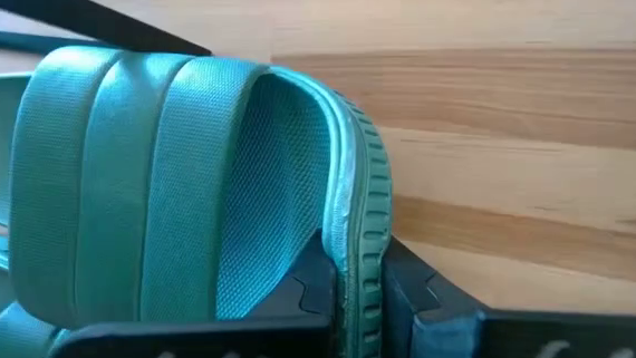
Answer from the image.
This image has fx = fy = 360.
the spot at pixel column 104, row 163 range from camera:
116 mm
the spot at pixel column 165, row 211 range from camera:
110 mm
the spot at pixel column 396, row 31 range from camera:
140 mm
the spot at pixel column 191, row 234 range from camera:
108 mm
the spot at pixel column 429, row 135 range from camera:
138 mm
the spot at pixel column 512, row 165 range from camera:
129 mm
